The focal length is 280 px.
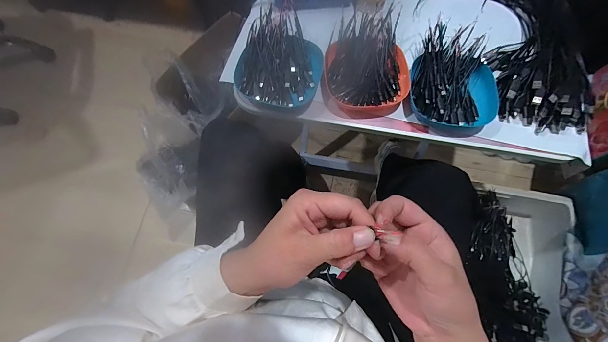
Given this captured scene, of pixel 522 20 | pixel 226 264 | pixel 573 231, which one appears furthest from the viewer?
pixel 573 231

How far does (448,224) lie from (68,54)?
5.065 feet

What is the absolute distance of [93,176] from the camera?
1028mm

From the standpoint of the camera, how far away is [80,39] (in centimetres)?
120.8

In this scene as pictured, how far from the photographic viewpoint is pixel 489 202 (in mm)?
748

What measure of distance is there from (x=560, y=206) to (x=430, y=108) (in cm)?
65.7

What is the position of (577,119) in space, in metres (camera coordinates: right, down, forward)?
(0.442, -0.083, 0.450)

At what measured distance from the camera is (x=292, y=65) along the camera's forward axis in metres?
0.477

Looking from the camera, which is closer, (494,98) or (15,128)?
(494,98)

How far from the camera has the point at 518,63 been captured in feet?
1.571

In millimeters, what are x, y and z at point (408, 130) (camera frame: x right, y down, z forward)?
(171, -67, 458)

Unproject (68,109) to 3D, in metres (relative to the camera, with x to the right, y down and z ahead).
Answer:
(-0.889, -0.234, 1.051)

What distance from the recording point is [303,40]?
480 mm

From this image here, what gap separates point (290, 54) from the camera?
47.8 cm

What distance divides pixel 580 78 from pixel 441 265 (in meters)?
0.487

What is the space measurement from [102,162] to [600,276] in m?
1.493

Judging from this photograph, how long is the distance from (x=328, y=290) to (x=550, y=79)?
489mm

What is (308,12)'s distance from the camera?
0.528m

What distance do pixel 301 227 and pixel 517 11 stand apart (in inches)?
24.97

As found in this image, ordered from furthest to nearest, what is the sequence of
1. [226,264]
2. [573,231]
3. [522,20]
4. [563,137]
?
[573,231], [522,20], [563,137], [226,264]

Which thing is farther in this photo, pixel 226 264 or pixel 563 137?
pixel 563 137

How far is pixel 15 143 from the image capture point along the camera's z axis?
109.8 centimetres
